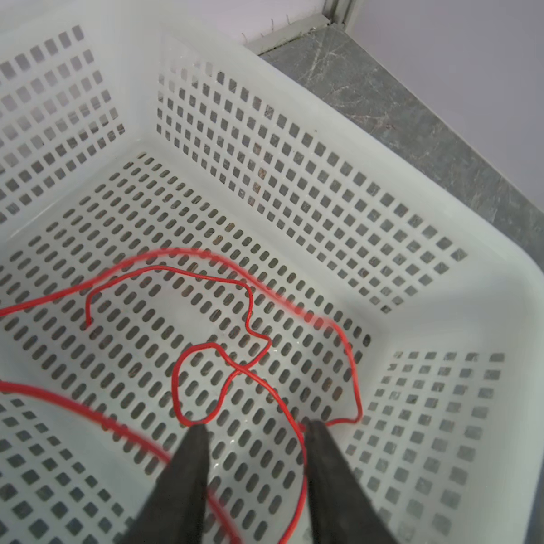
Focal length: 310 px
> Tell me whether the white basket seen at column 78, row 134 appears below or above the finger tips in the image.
above
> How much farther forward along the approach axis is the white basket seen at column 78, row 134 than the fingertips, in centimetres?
20.3 centimetres
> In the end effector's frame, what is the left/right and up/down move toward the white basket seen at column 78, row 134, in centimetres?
left 13.5 centimetres, up 6.7 centimetres
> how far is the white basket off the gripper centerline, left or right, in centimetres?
left 13.5 centimetres
